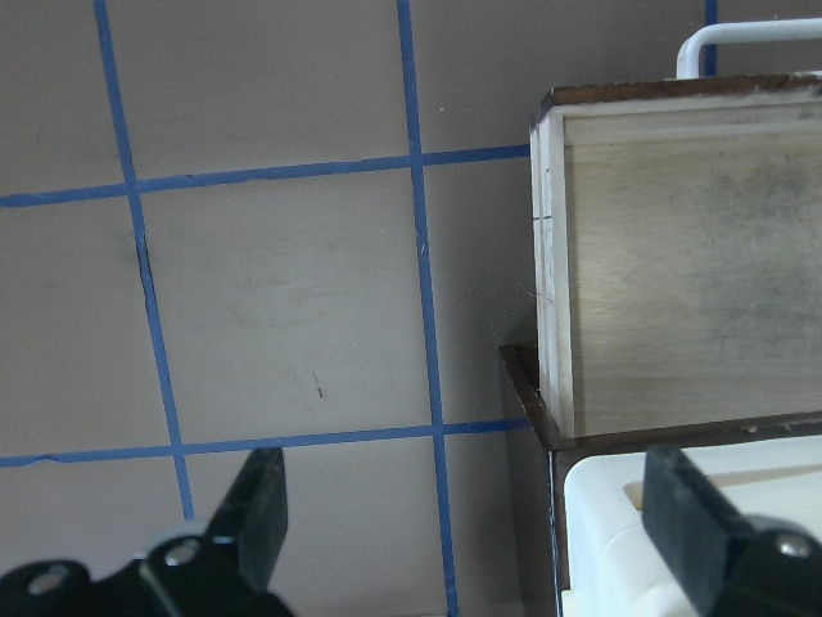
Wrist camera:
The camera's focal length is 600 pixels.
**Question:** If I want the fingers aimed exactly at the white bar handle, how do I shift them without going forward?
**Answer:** right: 19.1 centimetres; up: 15.6 centimetres

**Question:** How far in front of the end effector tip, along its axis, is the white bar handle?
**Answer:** 22.0 centimetres

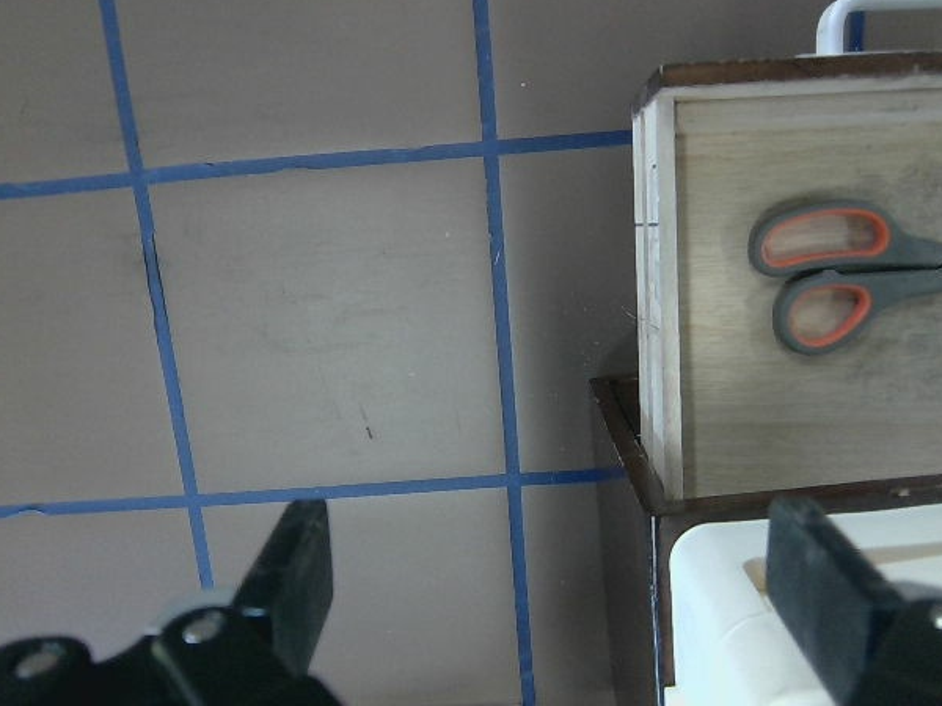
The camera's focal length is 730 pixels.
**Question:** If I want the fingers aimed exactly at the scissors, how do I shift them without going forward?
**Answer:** right: 16.3 centimetres; up: 2.7 centimetres

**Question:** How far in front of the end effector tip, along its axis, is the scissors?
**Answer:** 22.4 centimetres

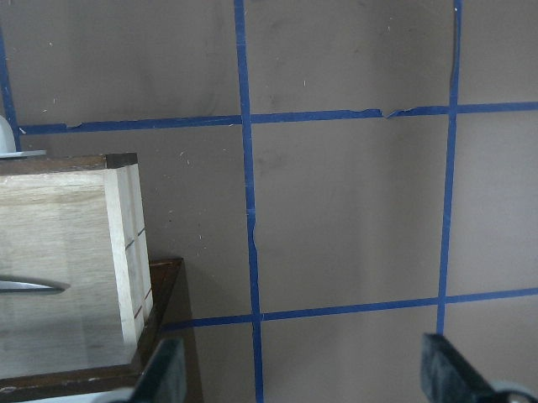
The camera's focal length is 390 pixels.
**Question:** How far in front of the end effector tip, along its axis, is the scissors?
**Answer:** 15.1 centimetres

